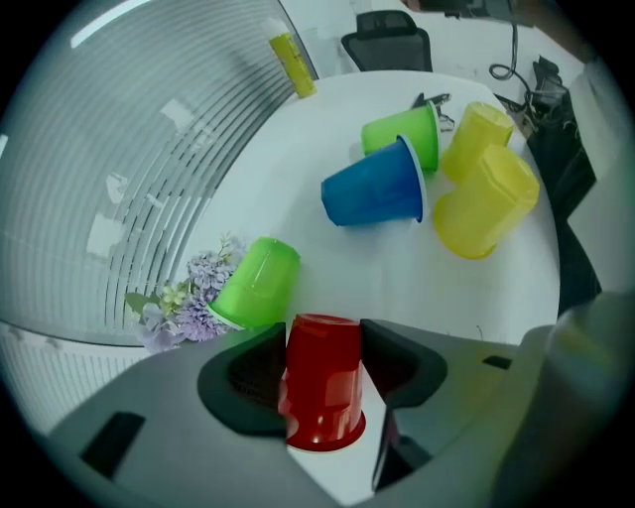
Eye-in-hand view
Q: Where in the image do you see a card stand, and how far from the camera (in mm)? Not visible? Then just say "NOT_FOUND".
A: NOT_FOUND
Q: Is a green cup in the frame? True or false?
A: true
